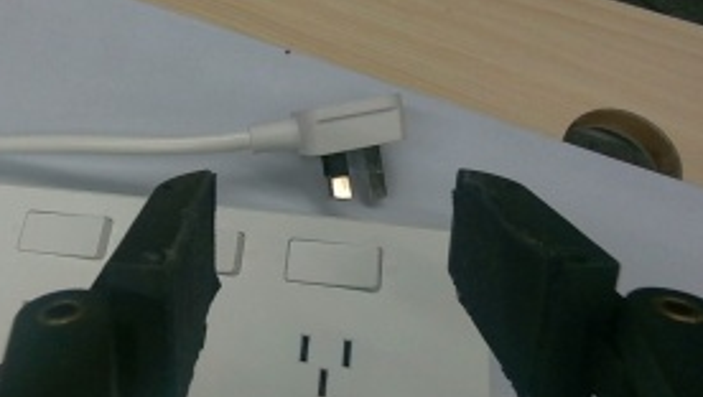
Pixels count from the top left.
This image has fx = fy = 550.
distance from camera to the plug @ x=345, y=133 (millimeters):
182
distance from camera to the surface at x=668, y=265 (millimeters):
209
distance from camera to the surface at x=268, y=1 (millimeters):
265
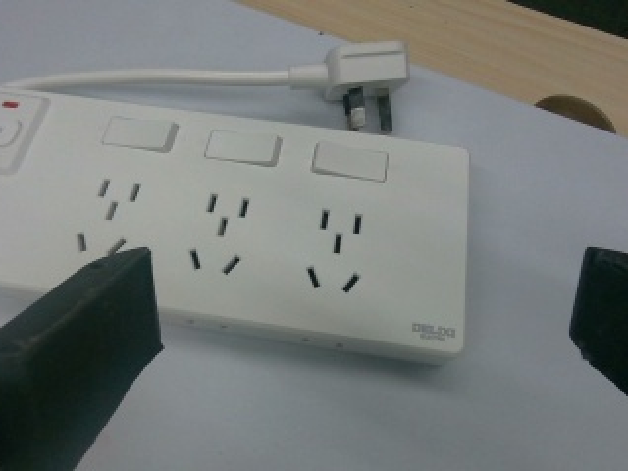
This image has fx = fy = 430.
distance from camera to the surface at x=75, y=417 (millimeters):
67
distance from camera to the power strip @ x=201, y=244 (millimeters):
159
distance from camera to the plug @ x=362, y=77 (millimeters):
180
